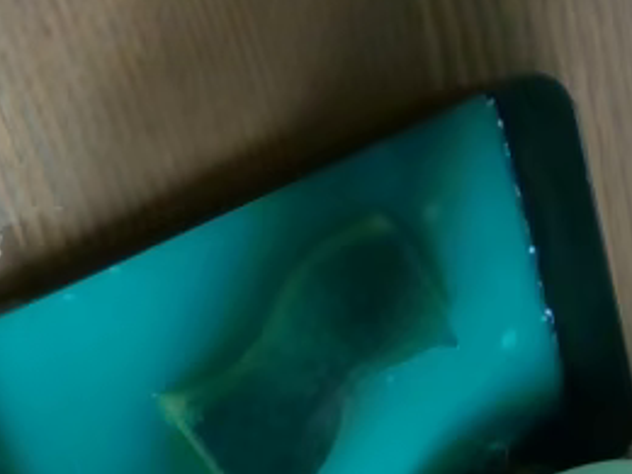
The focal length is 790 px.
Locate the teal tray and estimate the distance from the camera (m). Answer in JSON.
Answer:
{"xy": [74, 460], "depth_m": 0.306}

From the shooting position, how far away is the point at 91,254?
11.72 inches

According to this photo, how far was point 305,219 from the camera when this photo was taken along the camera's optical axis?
1.079ft

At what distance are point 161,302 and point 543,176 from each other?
0.168 m

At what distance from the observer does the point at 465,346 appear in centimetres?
38.0

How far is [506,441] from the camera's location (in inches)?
15.86

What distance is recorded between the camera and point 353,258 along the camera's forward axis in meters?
0.332

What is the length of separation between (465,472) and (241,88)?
0.213m

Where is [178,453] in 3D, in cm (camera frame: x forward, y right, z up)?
(32.7, -5.8, -9.0)

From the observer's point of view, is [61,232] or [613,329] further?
[613,329]

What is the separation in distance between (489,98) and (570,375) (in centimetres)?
14.2

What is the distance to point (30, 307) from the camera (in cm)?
28.4

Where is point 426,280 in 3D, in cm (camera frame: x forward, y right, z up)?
(34.8, 4.4, -1.8)

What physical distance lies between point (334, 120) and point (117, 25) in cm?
9.8

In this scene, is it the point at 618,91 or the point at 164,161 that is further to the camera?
the point at 618,91

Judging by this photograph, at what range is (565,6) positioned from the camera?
0.373 metres

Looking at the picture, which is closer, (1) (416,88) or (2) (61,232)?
(2) (61,232)

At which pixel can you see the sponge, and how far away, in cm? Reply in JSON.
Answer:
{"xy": [305, 385], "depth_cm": 31.6}

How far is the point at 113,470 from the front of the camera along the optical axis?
31.5 cm
